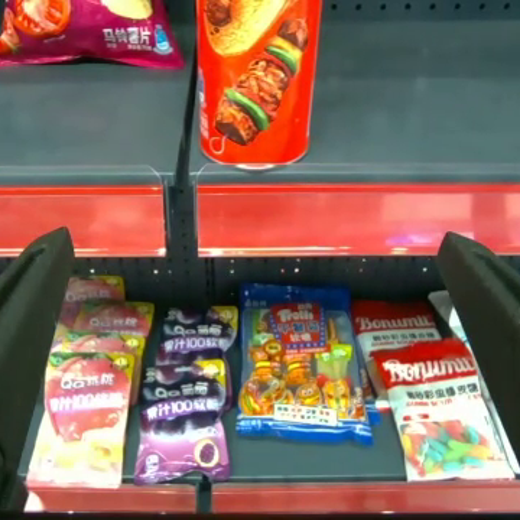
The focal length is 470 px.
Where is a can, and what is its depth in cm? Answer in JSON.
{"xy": [257, 33], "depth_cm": 21.8}
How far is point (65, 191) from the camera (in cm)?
25.9
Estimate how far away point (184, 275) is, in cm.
70.4
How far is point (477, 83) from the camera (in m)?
0.342
